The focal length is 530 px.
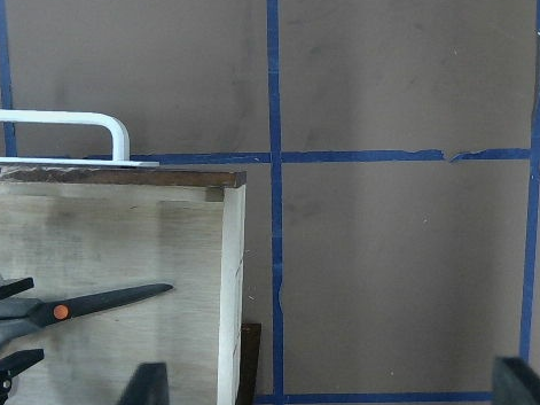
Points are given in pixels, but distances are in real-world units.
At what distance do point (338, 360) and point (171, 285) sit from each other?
0.721ft

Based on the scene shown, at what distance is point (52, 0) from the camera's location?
47.0 centimetres

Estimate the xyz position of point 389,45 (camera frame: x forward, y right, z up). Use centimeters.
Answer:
(46.4, 10.7, 14.0)

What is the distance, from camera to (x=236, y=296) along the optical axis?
35.6 cm

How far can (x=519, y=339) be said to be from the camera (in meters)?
0.51

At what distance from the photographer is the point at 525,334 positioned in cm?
50.9

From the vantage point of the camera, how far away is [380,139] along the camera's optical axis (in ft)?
1.57

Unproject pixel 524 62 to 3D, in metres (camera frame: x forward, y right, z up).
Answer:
(0.461, 0.229, 0.125)

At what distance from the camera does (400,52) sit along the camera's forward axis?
0.46 metres

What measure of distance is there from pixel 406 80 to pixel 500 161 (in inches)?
4.52

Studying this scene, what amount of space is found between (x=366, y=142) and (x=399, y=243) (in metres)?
0.10

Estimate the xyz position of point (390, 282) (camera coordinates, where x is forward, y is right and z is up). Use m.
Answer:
(0.505, 0.115, -0.076)

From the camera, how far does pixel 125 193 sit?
1.054 ft

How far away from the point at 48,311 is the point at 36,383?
0.06m

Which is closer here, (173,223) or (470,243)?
(173,223)

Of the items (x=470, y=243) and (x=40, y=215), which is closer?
(x=40, y=215)

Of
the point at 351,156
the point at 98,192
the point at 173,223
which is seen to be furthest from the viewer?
the point at 351,156

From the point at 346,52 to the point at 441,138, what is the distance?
4.61 inches

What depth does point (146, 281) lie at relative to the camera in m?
0.38

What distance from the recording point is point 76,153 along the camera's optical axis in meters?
0.50

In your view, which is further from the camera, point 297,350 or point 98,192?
point 297,350

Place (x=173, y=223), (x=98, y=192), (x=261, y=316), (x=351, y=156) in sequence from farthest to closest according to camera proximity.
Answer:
1. (x=261, y=316)
2. (x=351, y=156)
3. (x=173, y=223)
4. (x=98, y=192)

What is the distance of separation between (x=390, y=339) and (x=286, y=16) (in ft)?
1.04
